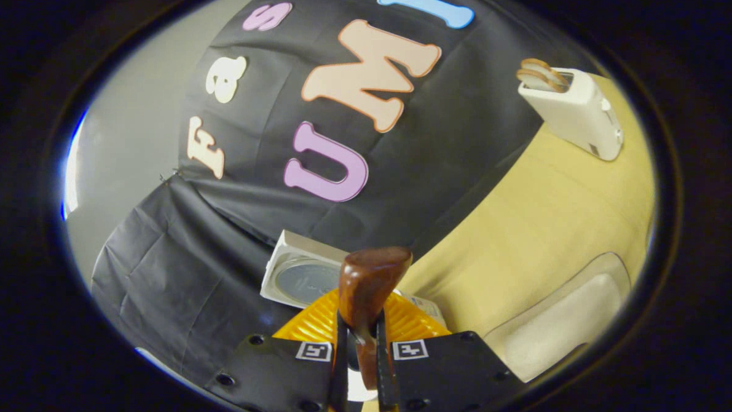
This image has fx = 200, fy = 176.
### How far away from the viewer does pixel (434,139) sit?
20.3 in

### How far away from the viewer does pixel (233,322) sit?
16.9 in

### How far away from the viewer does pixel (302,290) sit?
13.3 in

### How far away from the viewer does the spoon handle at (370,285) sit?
3.0 in

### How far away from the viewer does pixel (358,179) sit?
24.6 in

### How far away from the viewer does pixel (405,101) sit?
18.1 in

